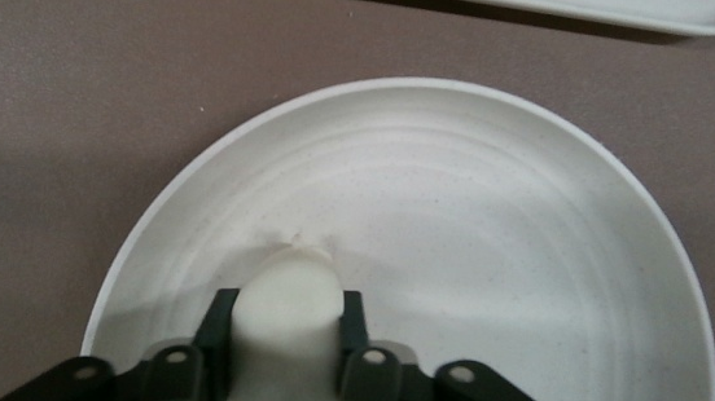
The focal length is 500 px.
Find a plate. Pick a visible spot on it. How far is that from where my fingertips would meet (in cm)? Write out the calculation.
Where the fingertips would meet: pixel (287, 338), depth ≈ 16.4 cm
Plate: pixel (498, 241), depth ≈ 17.5 cm
Ahead = object depth - fingertip depth = 17.5 - 16.4 = 1.1 cm
Right of the fingertips ≈ 7.3 cm
Down from the fingertips ≈ -3.0 cm
Distance = √(ahead² + right² + down²) = √(1.1² + 7.3² + (-3.0)²) = 8.0 cm
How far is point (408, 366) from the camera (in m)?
0.12
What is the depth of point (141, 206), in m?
0.17
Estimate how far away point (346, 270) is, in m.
0.17
